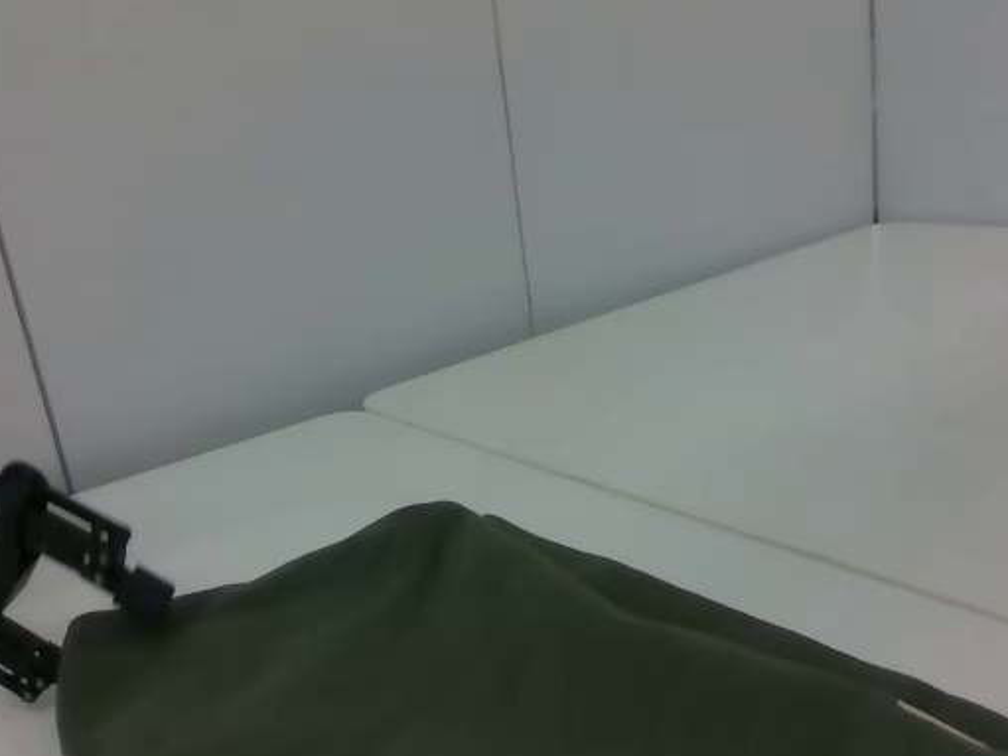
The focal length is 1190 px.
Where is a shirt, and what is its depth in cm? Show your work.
Position in the image: (586, 735)
Opposite edges: (58, 706), (983, 706)
Size in pixels = 983 - 58 = 925 px
Actual size ≈ 33.6 cm
Distance = focal length · actual size / size in pixels = 1190 · 33.6 / 925 = 43.2 cm
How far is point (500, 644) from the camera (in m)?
0.48
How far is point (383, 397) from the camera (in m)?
0.86
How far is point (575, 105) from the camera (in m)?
0.93
